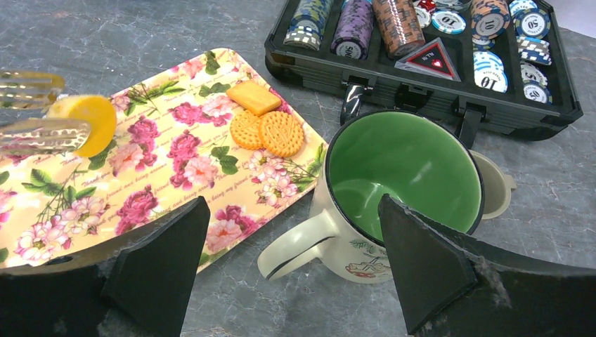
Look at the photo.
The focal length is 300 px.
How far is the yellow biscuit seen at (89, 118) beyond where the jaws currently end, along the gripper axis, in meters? ~0.113 m
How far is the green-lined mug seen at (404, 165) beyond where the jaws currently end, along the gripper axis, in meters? ~0.079 m
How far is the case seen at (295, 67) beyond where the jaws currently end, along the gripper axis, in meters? ~0.211 m
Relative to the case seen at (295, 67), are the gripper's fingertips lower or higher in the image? lower
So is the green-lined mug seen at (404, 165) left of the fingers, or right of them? right
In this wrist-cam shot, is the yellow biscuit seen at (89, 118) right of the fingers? no
